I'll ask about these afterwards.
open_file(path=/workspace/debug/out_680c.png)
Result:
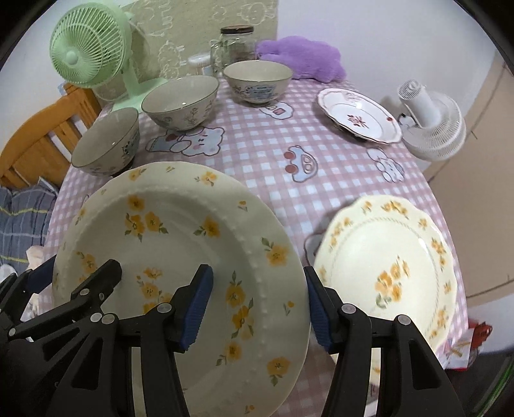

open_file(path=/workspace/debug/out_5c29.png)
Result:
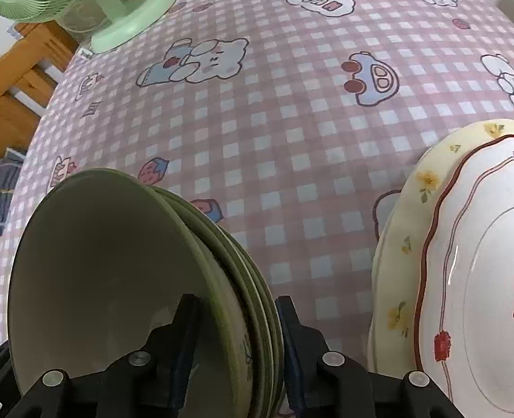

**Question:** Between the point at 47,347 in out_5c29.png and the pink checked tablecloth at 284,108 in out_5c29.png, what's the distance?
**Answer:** 8.7 inches

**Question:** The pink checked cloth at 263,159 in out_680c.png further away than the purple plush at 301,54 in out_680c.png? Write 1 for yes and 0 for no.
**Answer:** 0

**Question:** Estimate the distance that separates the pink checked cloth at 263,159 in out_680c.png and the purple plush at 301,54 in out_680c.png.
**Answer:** 13.1 inches

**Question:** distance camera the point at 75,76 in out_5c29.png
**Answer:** 14.7 inches

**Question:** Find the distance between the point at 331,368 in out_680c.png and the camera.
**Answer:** 5.8 inches

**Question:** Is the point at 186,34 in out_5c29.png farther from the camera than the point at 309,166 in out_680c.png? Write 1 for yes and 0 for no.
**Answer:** 1

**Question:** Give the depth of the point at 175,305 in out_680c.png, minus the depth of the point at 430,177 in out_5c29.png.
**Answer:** -1.8 inches

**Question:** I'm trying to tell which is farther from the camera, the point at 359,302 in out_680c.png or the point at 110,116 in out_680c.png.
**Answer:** the point at 110,116 in out_680c.png

